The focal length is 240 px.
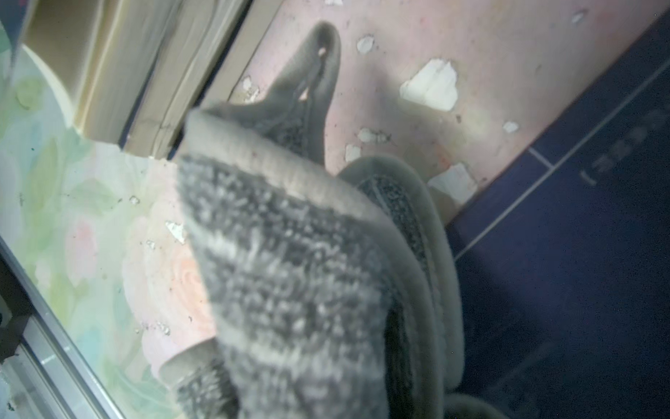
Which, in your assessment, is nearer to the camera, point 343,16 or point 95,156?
point 343,16

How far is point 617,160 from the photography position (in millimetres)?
76

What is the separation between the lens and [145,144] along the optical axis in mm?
101

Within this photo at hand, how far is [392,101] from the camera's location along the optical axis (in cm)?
9.6

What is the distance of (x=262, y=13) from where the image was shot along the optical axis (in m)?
0.106

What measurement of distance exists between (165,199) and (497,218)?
0.158m

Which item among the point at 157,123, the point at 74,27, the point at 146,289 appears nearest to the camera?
the point at 74,27

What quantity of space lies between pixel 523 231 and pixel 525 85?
46mm

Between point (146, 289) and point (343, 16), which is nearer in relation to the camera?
point (343, 16)

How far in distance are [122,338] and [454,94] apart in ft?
0.713

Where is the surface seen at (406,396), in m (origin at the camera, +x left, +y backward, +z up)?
(-0.019, -0.063, -0.046)

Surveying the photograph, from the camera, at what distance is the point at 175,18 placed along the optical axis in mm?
84

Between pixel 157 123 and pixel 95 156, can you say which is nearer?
pixel 157 123

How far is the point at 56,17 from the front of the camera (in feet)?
0.230

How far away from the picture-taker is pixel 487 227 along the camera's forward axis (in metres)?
0.088

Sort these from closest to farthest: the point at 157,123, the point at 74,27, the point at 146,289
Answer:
the point at 74,27 → the point at 157,123 → the point at 146,289

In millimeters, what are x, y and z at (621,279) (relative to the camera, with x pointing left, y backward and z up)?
(-92, -76, -21)

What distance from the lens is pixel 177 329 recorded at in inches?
5.37

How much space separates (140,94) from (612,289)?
17.3 cm

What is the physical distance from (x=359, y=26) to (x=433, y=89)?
3.8 centimetres

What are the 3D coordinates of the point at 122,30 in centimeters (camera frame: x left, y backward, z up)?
(6.4, -7.6, 5.0)

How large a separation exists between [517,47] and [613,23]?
0.025 m

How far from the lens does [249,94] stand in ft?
0.381
